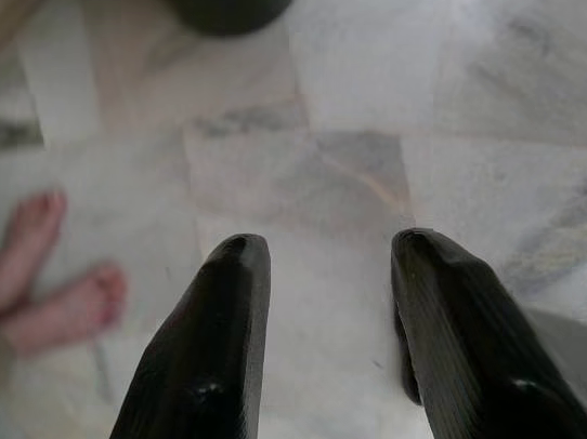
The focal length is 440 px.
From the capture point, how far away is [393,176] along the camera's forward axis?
2.126 feet

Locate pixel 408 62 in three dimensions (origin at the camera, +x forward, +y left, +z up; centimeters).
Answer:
(66.0, -17.5, 23.9)

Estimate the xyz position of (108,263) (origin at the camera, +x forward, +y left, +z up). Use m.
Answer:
(0.699, 0.291, -0.069)

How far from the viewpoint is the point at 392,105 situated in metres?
0.657

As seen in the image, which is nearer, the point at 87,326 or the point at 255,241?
the point at 255,241

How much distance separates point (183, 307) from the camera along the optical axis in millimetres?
70

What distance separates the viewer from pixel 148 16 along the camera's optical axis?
79.7 cm

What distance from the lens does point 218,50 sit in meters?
0.722

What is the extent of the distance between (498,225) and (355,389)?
313 mm

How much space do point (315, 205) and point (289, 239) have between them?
63 mm

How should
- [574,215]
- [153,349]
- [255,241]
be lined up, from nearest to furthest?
[153,349] → [255,241] → [574,215]

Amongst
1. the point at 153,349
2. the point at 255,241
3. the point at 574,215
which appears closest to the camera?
the point at 153,349

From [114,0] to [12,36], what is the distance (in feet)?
0.656

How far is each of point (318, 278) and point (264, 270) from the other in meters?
0.567

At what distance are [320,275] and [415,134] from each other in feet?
0.825

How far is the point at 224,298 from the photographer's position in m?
0.069

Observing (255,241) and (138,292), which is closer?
(255,241)

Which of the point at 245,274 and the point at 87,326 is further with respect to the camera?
the point at 87,326

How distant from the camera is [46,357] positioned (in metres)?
0.725

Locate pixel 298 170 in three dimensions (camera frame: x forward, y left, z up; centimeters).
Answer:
(66.7, -0.8, 7.5)

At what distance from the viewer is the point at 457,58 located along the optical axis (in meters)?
0.653

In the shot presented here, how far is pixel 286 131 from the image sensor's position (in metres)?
0.674

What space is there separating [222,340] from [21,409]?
2.851 ft
